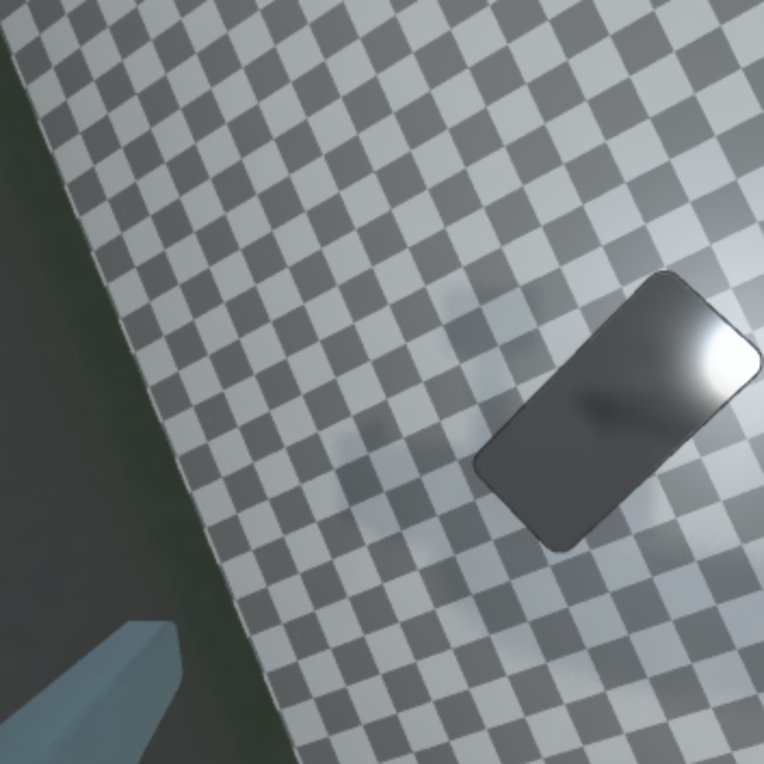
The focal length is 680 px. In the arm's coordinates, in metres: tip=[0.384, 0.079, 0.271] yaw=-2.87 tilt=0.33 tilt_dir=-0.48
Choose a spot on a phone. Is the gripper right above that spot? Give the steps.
Phone: at (617, 410)
Going straight down, the gripper lands at: (607, 431)
Error right in the image ≈ 0.006 m
Error up in the image ≈ 0.013 m
Image right, in the arm's axes = (cos(yaw), sin(yaw)) = (cos(-2.87), sin(-2.87)) = (-0.963, -0.268)
Image up, in the arm's axes = (-sin(yaw), cos(yaw)) = (0.268, -0.963)
Move = error right × image right + error up × image up = 0.006 × (-0.963, -0.268) + 0.013 × (0.268, -0.963) = (-0.002, -0.014) m
Target = tip + move = (0.384, 0.079) + (-0.002, -0.014) = (0.382, 0.065) m
Length of the move = √((-0.002)² + (-0.014)²) = 0.014 m
Lined up (within 0.02 m)? 0.014 < 0.02, so yes
